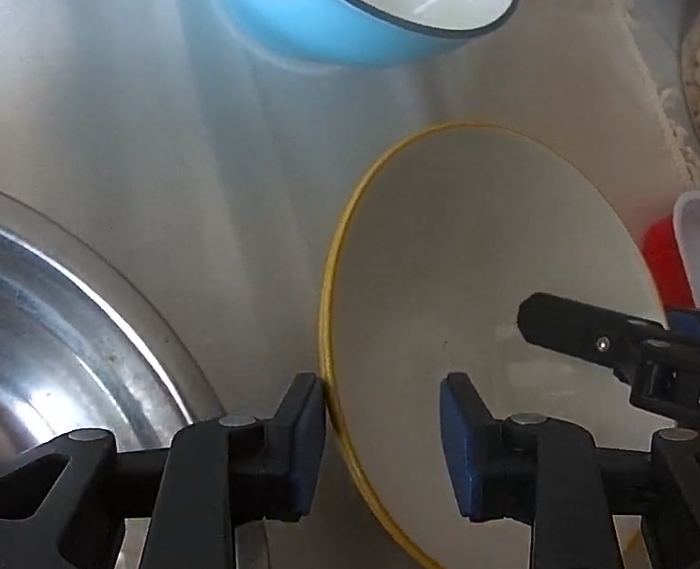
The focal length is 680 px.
<question>Camera-to-pixel 155,350 range (cm)? Roughly is fine.</question>
<answer>15 cm</answer>
<question>How far does the camera sit from pixel 699,46 (cm)? Roughly is fine.</question>
<answer>45 cm</answer>
<question>Is it pixel 9,497 or pixel 525,64 that's closer to the camera?</question>
<answer>Pixel 9,497</answer>
<question>How far is pixel 476,32 from pixel 155,350 (cm)? Roughly is fine.</question>
<answer>16 cm</answer>
<question>How much more depth does pixel 78,146 have than pixel 160,334 (cm)? Roughly is fine.</question>
<answer>6 cm</answer>
